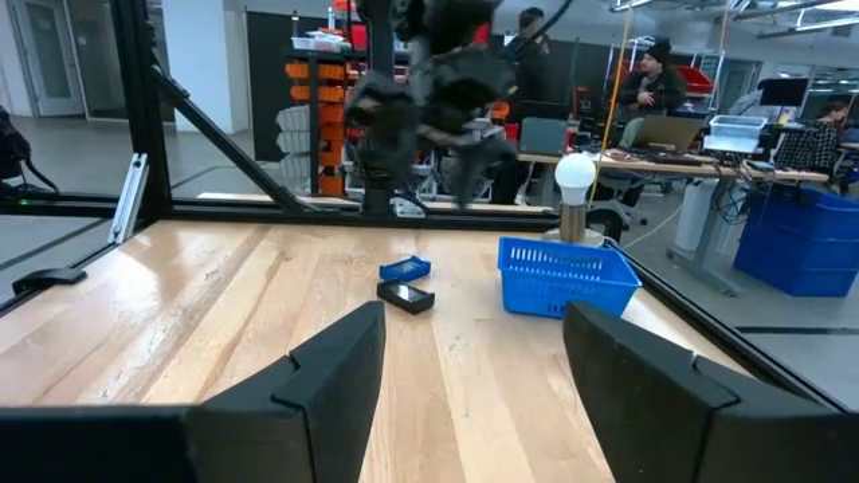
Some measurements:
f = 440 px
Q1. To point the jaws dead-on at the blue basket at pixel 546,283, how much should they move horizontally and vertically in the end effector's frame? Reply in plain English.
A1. The in-plane displacement from the gripper axis to the blue basket at pixel 546,283 amounts to 11.6 cm right and 15.0 cm down.

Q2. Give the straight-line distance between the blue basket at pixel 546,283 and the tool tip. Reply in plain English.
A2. The blue basket at pixel 546,283 lies roughly 38.2 cm from the fingertips.

